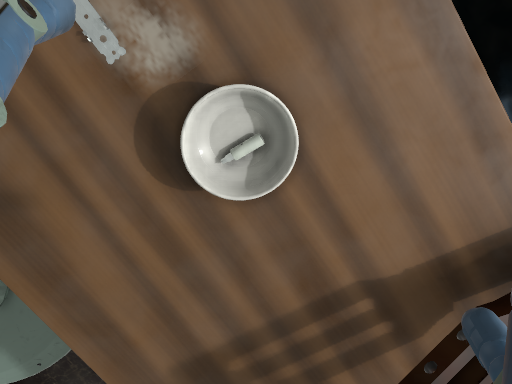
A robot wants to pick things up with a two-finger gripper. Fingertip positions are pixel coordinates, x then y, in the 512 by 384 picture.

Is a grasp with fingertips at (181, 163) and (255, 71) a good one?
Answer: Yes

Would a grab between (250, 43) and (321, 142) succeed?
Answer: No

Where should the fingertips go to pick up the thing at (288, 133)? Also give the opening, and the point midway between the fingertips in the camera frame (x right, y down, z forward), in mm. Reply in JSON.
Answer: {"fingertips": [[219, 72], [299, 161]], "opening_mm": 90, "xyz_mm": [4, -55, 341]}

